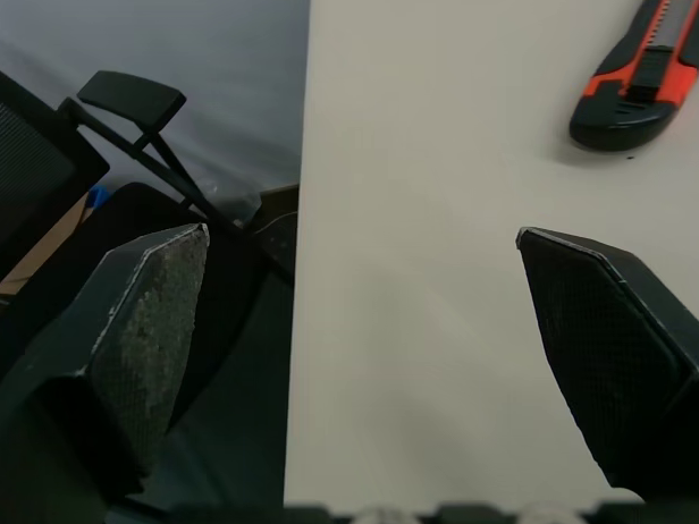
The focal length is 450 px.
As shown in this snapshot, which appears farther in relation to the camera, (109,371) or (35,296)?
(35,296)

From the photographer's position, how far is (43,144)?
2.335 feet

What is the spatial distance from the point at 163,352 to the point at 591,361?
70mm

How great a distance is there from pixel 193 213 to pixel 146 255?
825mm

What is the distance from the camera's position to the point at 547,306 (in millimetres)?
88

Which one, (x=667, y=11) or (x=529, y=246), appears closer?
(x=529, y=246)

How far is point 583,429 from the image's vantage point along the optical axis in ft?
0.24

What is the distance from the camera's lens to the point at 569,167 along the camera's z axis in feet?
0.67

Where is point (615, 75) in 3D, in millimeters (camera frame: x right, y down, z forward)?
(129, -90, 213)

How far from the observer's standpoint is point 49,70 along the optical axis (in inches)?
33.64

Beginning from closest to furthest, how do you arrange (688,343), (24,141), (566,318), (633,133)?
(688,343) < (566,318) < (633,133) < (24,141)

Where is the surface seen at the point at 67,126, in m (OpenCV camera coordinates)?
(-0.458, -0.220, 0.721)

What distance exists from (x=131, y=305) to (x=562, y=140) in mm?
212

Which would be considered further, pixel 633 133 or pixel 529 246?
pixel 633 133

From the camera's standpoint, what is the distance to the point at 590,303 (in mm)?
72

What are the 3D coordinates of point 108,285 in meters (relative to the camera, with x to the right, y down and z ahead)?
(-0.036, 0.003, 0.066)

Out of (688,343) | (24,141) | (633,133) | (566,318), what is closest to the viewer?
(688,343)

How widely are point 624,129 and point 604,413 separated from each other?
17.0 centimetres

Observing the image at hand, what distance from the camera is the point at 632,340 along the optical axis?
0.06 meters

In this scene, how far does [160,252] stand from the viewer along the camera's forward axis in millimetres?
75

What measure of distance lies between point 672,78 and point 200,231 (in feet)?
0.72

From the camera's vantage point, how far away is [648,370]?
60 mm

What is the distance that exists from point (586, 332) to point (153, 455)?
0.07 metres
